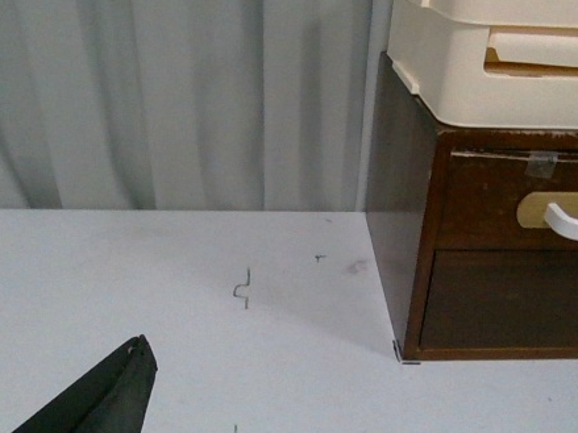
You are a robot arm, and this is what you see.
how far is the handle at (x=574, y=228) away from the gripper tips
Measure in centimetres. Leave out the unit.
31.5

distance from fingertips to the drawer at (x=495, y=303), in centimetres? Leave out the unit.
36.3

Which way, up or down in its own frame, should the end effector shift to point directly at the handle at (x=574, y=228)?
down

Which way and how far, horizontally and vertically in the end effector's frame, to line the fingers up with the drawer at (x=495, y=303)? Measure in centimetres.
right by 14.5, down by 19.7

